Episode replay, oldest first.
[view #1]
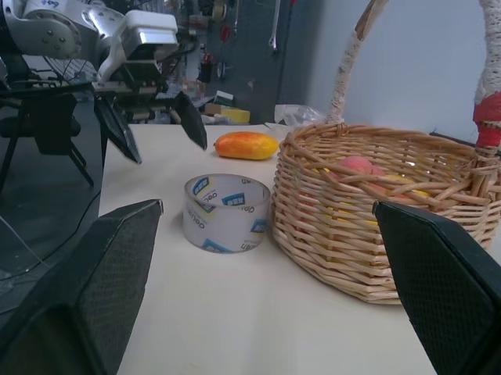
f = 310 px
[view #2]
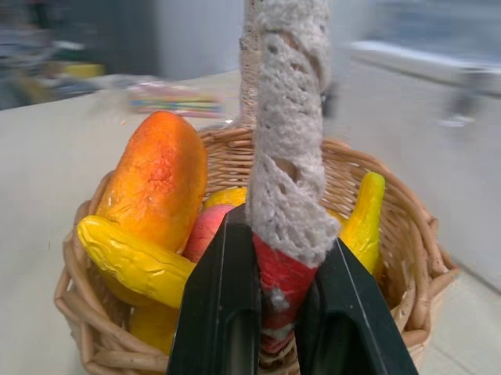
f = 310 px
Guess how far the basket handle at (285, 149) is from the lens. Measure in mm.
60 millimeters
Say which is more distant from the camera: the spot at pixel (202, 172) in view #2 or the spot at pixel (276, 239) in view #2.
the spot at pixel (202, 172) in view #2
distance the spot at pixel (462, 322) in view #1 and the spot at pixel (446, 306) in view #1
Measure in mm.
5 millimeters
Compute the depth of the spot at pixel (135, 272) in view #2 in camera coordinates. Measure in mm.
125 millimeters
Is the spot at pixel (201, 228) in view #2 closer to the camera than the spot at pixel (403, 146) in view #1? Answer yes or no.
yes
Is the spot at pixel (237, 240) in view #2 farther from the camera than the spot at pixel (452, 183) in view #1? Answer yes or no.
no
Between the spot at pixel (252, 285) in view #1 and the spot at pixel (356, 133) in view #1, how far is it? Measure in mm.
223 millimeters
